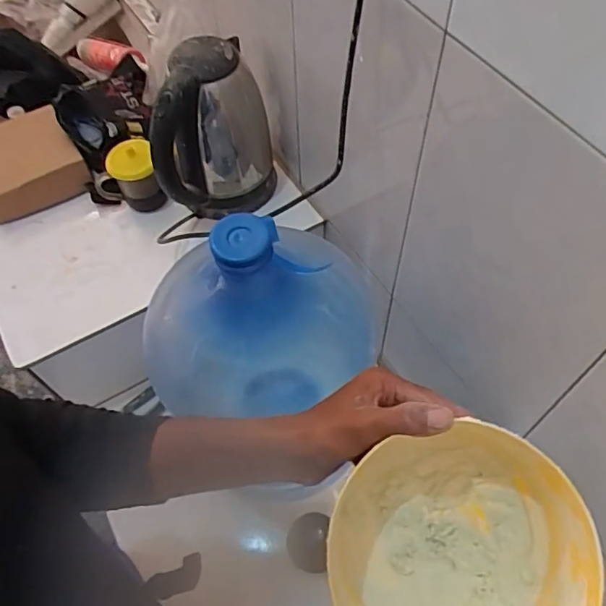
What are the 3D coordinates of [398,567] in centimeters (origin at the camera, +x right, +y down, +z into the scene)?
(7.4, 20.6, 43.8)

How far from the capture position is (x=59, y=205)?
92.0 cm

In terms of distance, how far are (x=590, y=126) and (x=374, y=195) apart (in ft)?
1.598

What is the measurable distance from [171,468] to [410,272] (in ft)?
1.291

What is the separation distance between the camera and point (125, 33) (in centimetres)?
125.6

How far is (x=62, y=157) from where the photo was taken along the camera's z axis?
35.82 inches

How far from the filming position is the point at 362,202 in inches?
35.25

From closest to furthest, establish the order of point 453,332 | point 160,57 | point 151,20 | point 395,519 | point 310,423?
point 310,423, point 395,519, point 453,332, point 160,57, point 151,20

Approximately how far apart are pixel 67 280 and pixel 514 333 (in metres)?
0.635

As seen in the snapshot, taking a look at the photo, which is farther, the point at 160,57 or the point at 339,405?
the point at 160,57

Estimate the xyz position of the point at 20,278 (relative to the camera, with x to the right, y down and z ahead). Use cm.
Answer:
(-42.8, -3.8, 85.0)

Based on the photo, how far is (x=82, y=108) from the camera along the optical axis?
97.3cm

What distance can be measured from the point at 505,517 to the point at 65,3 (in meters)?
1.326

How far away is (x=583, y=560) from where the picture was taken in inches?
14.45

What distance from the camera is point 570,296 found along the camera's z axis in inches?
19.95

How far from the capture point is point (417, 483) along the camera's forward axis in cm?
45.1

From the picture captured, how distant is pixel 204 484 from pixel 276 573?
44.6 cm

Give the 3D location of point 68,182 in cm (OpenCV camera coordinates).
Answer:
(-38.3, -19.7, 91.6)

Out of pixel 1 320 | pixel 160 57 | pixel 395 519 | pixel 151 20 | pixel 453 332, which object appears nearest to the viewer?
pixel 395 519

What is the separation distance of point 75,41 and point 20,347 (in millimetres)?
771

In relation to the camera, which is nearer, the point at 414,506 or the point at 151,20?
the point at 414,506

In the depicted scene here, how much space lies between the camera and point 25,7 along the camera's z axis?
4.226ft

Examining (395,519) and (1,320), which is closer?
(395,519)
